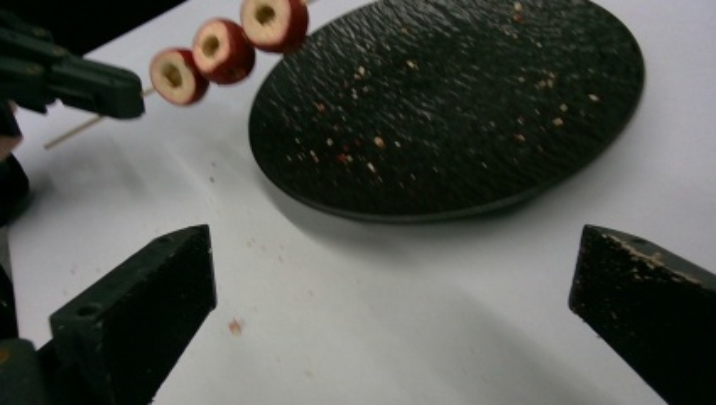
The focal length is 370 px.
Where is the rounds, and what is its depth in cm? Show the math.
Location: (225, 48)
Edge pixels: (203, 23), (239, 80)
Span in pixels = √((239 - 203)² + (80 - 23)²) = 67 px
Actual span ≈ 3.2 cm
Distance = focal length × actual span / span in pixels = 370 × 3.2 / 67 = 17.7 cm
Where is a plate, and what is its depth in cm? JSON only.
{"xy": [456, 110], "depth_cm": 19.9}
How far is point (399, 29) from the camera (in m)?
0.258
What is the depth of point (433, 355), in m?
0.135
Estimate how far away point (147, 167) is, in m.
0.259
